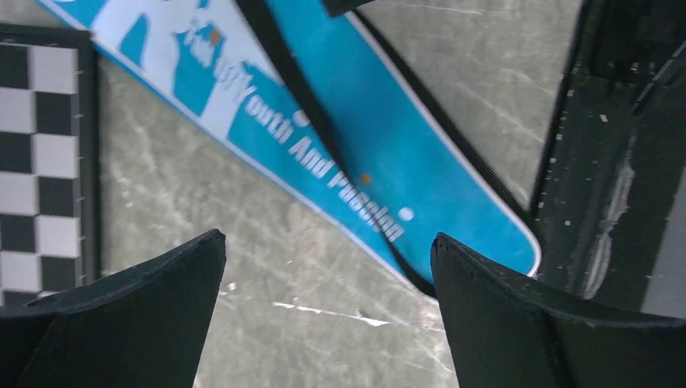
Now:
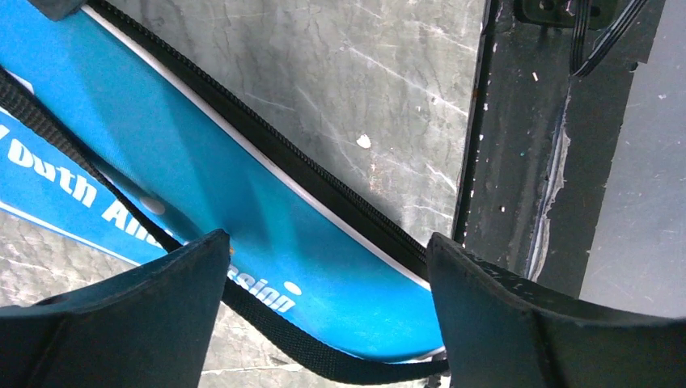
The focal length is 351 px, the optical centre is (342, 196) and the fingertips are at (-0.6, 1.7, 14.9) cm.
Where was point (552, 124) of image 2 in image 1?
[617, 157]
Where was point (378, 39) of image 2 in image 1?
[479, 78]
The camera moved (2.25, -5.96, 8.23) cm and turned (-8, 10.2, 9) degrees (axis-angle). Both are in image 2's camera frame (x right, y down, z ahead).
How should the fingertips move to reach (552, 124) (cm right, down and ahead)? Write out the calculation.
Match in image 1: (617, 157)
Lens distortion: small
With the camera's turn undone = (617, 157) rotated by (8, -10.2, -9) degrees = (523, 79)
Shift in y = 79 - 124 = -45 px
Pixels from centre = 79 - 196 = -117 px
Depth = (focal length × move down - pixels from centre × move ahead) / shift = (351 × (-5.96) - (-117) × 8.23) / (-45) = (-2091.96 - (-962.91)) / (-45) = -1129.05 / (-45) = 25.1 cm
Right of the camera ≈ 15.3 cm
Down from the camera ≈ -5.2 cm
From the fingertips = (right, down, depth) - fingertips = (15.3, -5.2, 25.1) - (-0.6, 1.7, 14.9) = (15.9, -6.9, 10.2) cm
Between the fingers? no
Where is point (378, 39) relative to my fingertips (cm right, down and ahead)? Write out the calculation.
Match in image 1: (479, 78)
Lens distortion: small
With the camera's turn undone = (479, 78) rotated by (8, -10.2, -9) degrees = (393, 12)
Shift in y = 12 - 39 = -27 px
Pixels from centre = 12 - 196 = -184 px
Depth = (focal length × move down - pixels from centre × move ahead) / shift = (351 × (-5.96) - (-184) × 8.23) / (-27) = (-2091.96 - (-1514.32)) / (-27) = -577.64 / (-27) = 21.4 cm
Right of the camera = (x - centre x) × depth / focal length = (378 - 342) × 21.4 / 351 = 2.2 cm
Down from the camera = (y - centre y) × depth / focal length = (39 - 196) × 21.4 / 351 = -9.6 cm
From the fingertips = (right, down, depth) - fingertips = (2.2, -9.6, 21.4) - (-0.6, 1.7, 14.9) = (2.8, -11.3, 6.5) cm
Between the fingers? no
